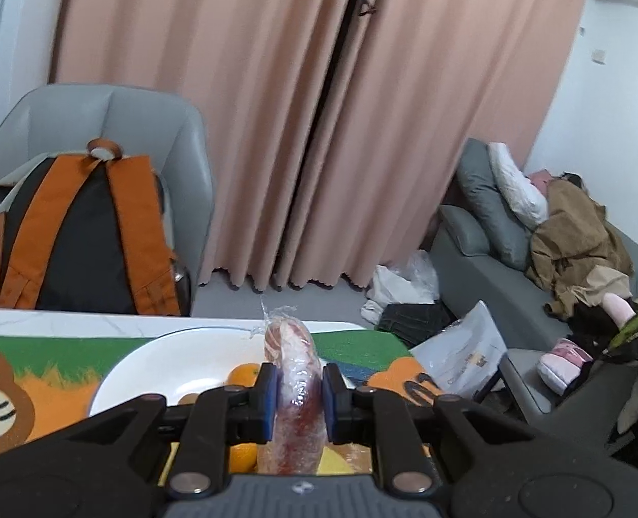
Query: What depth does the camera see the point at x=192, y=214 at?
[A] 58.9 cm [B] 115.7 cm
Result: A
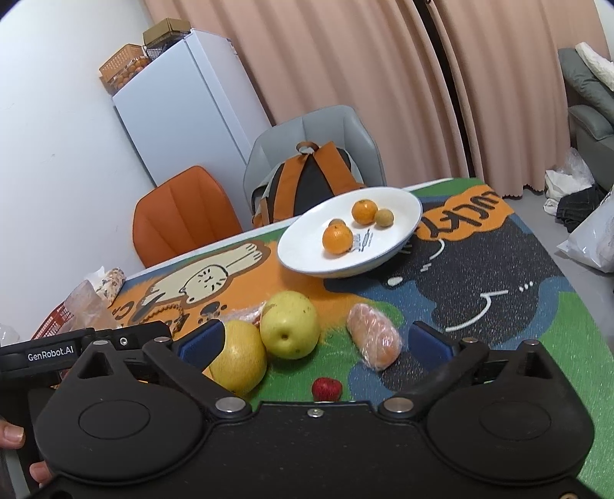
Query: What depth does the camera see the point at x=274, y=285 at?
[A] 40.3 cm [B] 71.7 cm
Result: A
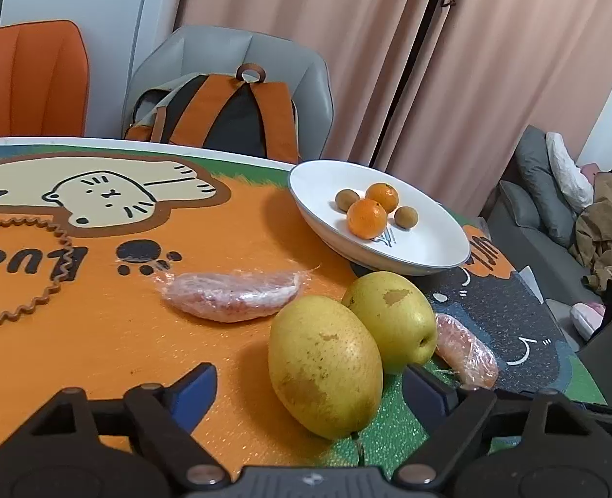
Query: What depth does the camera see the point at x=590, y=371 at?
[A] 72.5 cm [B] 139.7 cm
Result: A
